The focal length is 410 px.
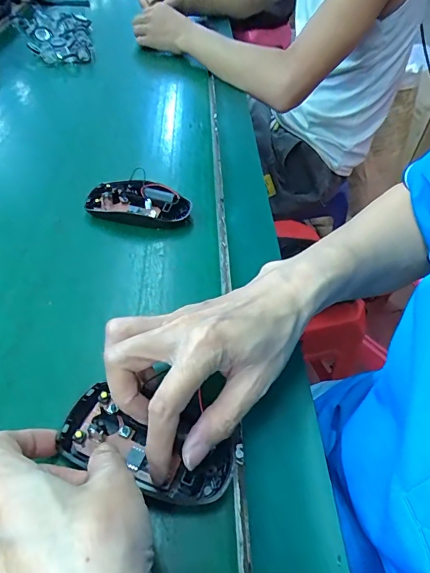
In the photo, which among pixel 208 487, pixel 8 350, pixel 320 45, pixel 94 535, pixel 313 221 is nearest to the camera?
pixel 94 535

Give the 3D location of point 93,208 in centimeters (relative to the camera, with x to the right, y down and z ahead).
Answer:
(-12.2, -7.9, 40.9)

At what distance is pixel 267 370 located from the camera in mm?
243

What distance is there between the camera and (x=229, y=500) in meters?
0.24

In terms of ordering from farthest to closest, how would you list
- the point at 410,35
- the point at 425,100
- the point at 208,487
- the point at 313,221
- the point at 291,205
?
the point at 425,100
the point at 313,221
the point at 291,205
the point at 410,35
the point at 208,487

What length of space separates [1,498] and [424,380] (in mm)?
194

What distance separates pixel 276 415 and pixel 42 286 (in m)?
0.22

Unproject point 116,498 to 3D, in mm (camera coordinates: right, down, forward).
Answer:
(-41, 87, 167)

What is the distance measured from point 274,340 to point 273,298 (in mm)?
31

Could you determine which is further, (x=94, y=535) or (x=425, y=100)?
(x=425, y=100)

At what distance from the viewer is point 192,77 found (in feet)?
2.30

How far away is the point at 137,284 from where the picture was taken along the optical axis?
0.35 metres

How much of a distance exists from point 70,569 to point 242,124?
57.8cm

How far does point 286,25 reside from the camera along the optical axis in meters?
2.02

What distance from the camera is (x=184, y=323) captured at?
244mm

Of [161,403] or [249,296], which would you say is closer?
[161,403]

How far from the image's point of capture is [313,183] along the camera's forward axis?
923 mm

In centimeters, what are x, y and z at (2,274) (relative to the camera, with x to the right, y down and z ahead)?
(-18.2, -1.0, 34.7)

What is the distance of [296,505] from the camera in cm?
23.4

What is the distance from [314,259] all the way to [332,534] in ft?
0.56

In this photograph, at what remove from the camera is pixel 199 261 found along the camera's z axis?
37.9 cm

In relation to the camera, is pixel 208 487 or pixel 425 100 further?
pixel 425 100

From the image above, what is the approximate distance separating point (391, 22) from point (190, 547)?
0.83m
